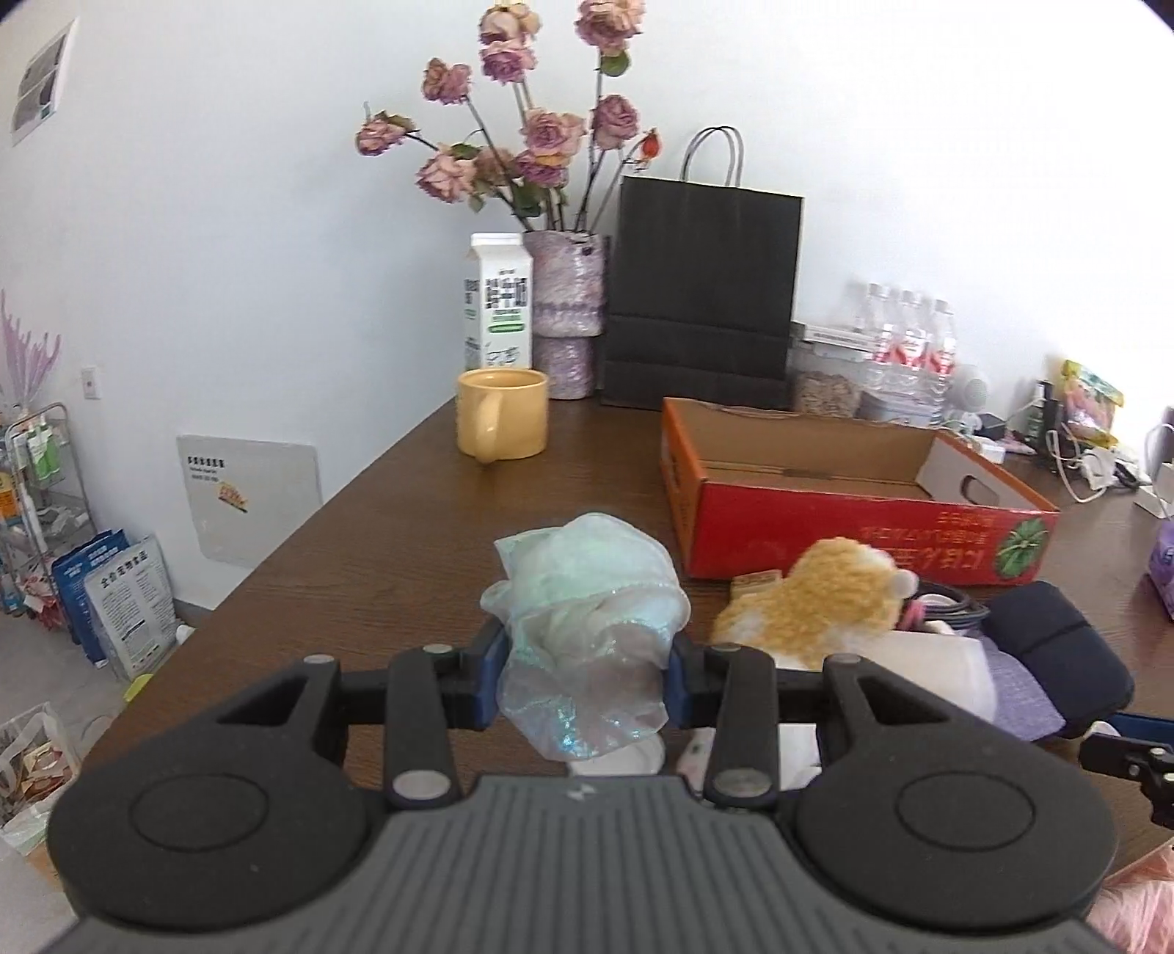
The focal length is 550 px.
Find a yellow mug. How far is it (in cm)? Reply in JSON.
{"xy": [499, 402], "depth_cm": 50.8}
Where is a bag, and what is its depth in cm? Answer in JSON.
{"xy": [703, 263], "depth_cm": 68.2}
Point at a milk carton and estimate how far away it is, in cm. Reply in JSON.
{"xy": [499, 286], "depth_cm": 66.3}
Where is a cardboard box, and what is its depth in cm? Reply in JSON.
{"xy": [776, 501], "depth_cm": 32.9}
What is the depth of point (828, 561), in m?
0.228
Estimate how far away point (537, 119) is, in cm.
53.3
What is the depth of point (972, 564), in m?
0.345
